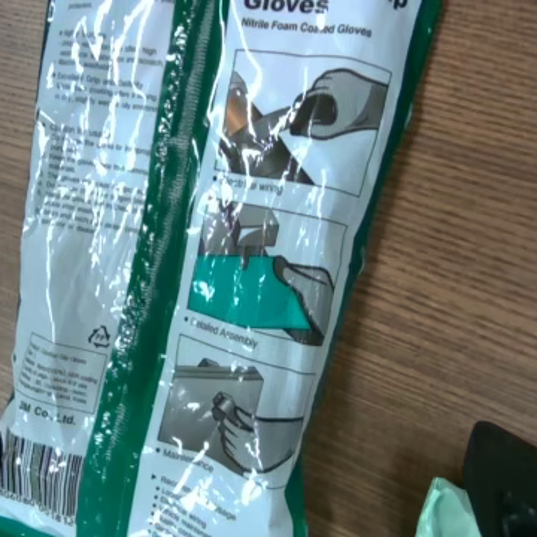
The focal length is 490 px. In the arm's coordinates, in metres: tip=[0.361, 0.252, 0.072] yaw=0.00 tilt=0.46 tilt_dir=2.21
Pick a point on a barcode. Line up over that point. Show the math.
Barcode: pixel (39, 469)
Spot straight below the gripper: (286, 368)
Error right in the picture: about -0.095 m
Error up in the picture: about -0.049 m
Picture right, in the arm's axes = (cos(yaw), sin(yaw)) = (cos(0.00), sin(0.00)) = (1.000, 0.000)
Picture up, in the arm's axes = (-sin(yaw), cos(yaw)) = (0.000, 1.000)
Move = error right * picture right + error up * picture up = -0.095 * (1.000, 0.000) + (-0.049) * (0.000, 1.000) = (-0.095, -0.049) m
Goal = tip + move = (0.361, 0.252) + (-0.095, -0.049) = (0.266, 0.203) m
Distance to move = sqrt((-0.095)^2 + (-0.049)^2) = 0.107 m
Lined up already (within 0.02 m)? 0.107 >= 0.02, so no
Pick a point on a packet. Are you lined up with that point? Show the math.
Packet: pixel (294, 72)
Spot straight below the gripper: (286, 368)
Error right in the picture: about 0.001 m
Error up in the picture: about 0.091 m
Picture right, in the arm's axes = (cos(yaw), sin(yaw)) = (cos(0.00), sin(0.00)) = (1.000, 0.000)
Picture up, in the arm's axes = (-sin(yaw), cos(yaw)) = (0.000, 1.000)
Move = error right * picture right + error up * picture up = 0.001 * (1.000, 0.000) + 0.091 * (0.000, 1.000) = (0.001, 0.091) m
Goal = tip + move = (0.361, 0.252) + (0.001, 0.091) = (0.362, 0.343) m
Distance to move = sqrt(0.001^2 + 0.091^2) = 0.091 m
Lined up (within 0.02 m)? 0.091 >= 0.02, so no
